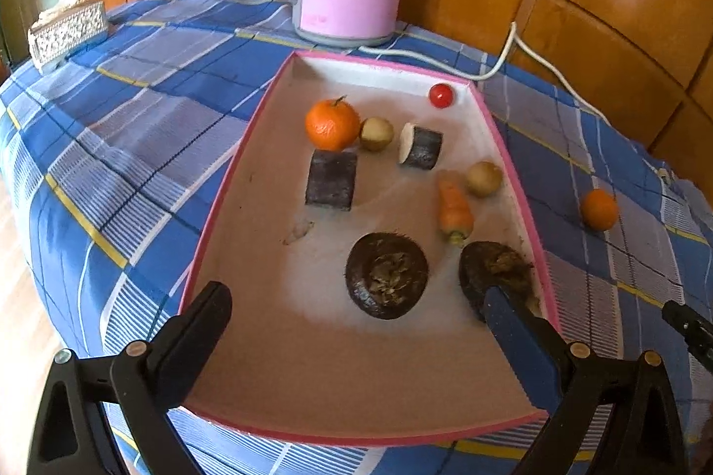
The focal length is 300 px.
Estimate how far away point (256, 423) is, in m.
0.105
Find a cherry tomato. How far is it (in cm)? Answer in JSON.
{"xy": [440, 94], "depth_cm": 28.0}
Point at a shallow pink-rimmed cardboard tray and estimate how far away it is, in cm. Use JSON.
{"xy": [300, 365], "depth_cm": 12.9}
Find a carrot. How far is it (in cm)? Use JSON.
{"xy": [457, 221], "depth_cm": 17.7}
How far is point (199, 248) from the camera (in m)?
0.131
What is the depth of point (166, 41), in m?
0.353
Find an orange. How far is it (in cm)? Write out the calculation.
Pixel: (330, 121)
Edge pixels: (317, 102), (347, 146)
Span in pixels = sqrt((347 - 317)^2 + (146 - 102)^2) = 53 px
Real span ≈ 3.8 cm
Depth = focal length * real span / span in pixels = 300 * 3.8 / 53 = 21.5 cm
